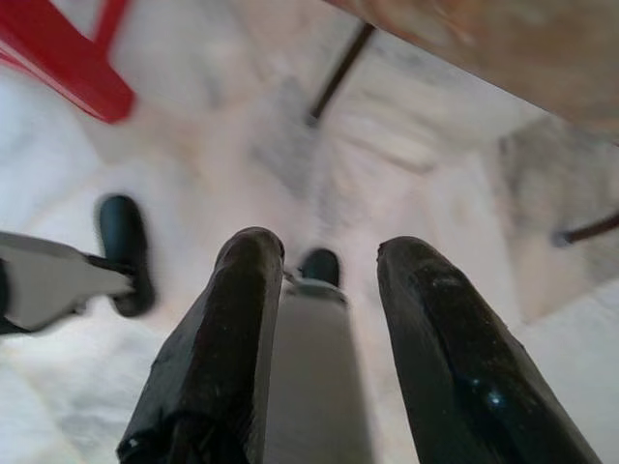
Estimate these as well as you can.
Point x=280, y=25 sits 62.3 cm from the camera.
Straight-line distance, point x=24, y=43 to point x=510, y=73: 49.1 cm.
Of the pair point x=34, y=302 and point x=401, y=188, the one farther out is point x=401, y=188.
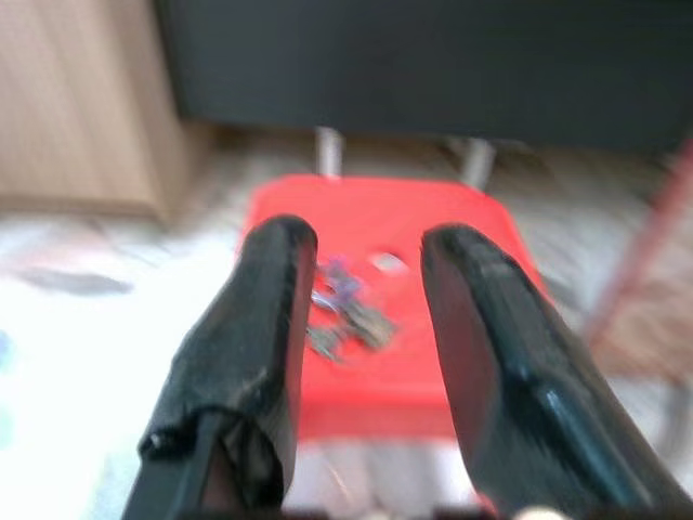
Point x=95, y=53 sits 79.6 cm from the camera.
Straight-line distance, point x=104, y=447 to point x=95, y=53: 68.3 cm.
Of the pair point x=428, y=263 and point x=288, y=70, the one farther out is point x=288, y=70.
